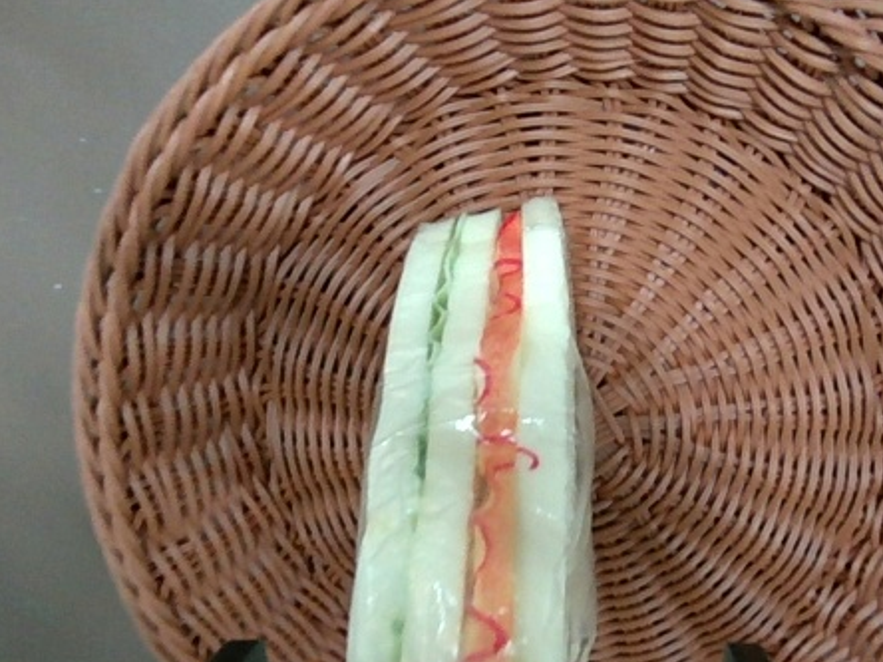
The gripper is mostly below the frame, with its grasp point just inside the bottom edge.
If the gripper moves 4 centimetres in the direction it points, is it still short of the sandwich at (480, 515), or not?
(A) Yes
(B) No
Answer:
B
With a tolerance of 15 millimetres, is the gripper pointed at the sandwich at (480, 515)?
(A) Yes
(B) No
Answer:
B
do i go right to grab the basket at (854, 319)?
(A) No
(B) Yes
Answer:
B
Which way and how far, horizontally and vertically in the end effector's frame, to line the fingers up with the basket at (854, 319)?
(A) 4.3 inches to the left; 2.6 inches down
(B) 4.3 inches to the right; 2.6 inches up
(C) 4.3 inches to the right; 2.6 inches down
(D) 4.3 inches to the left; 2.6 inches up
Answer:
B
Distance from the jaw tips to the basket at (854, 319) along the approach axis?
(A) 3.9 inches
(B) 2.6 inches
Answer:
A
